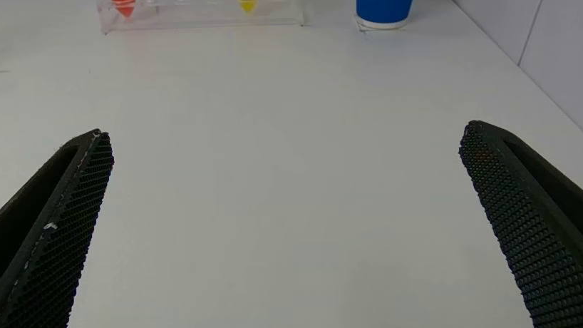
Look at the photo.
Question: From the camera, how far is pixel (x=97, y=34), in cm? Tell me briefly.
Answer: It's roughly 51.8cm from the lens.

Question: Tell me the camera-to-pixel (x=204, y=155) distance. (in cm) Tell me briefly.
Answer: It's 34.7cm away.

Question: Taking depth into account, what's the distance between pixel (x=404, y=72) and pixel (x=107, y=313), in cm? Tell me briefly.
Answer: About 33.9cm apart.

